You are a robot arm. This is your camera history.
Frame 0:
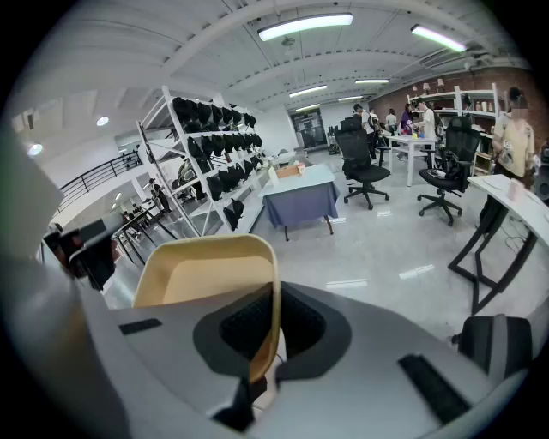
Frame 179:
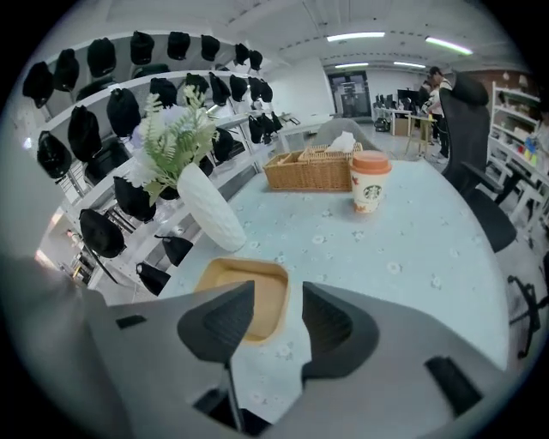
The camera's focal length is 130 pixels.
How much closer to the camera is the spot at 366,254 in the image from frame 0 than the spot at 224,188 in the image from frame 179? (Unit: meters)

0.74 meters.

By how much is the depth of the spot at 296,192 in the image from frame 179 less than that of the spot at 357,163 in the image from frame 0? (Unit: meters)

1.27 meters.

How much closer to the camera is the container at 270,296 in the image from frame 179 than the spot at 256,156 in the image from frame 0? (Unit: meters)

2.16 meters.

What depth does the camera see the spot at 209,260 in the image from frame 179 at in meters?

0.31 meters.

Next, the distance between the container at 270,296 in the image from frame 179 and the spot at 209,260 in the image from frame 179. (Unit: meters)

0.20 meters.

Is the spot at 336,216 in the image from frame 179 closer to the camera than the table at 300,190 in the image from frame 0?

Yes.

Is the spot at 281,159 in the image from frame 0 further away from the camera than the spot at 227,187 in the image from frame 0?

Yes.

